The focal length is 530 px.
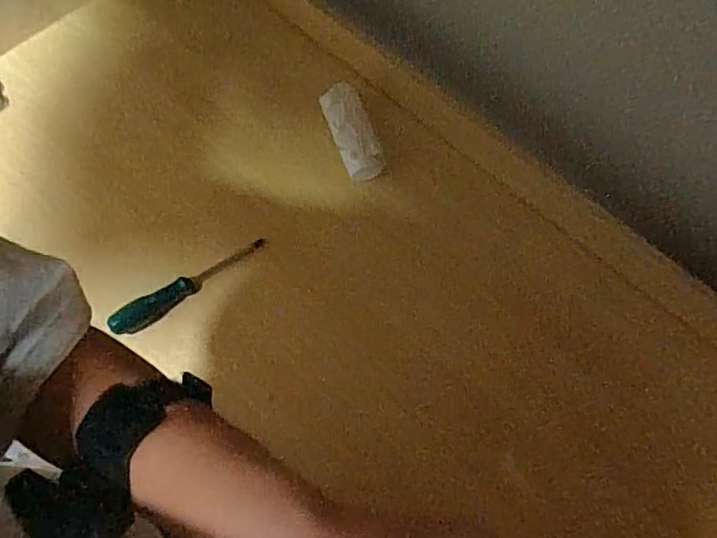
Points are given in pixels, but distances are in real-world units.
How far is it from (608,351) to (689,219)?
18.6 centimetres

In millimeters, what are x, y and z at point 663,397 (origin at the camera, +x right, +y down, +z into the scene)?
(375, 158, 641)

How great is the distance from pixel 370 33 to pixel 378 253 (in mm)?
320

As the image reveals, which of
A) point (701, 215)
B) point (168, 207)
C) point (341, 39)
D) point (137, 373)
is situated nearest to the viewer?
point (137, 373)

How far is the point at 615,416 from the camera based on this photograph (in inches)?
25.99

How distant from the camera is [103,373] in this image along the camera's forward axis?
0.308 meters

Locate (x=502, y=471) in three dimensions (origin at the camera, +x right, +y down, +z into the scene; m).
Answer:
(0.182, 0.255, 0.662)

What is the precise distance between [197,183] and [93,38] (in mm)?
313

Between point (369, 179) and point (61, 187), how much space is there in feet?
1.304

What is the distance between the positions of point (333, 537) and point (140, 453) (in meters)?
0.114

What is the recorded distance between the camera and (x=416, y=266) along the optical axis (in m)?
0.666

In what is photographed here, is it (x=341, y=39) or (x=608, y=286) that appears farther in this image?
(x=341, y=39)

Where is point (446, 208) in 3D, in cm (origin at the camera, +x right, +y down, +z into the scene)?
(11.3, -7.7, 68.2)

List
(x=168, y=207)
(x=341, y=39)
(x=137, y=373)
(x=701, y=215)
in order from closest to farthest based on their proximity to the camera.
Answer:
1. (x=137, y=373)
2. (x=701, y=215)
3. (x=168, y=207)
4. (x=341, y=39)

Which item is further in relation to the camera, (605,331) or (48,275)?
(605,331)

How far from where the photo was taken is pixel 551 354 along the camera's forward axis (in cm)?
67.9

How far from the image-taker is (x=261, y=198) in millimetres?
701

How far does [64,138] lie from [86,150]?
0.040 meters

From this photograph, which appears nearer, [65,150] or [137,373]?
[137,373]

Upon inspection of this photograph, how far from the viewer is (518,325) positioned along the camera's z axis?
2.224 ft

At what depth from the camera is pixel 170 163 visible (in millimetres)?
724

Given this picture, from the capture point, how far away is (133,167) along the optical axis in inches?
28.51

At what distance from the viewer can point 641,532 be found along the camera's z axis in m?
0.612
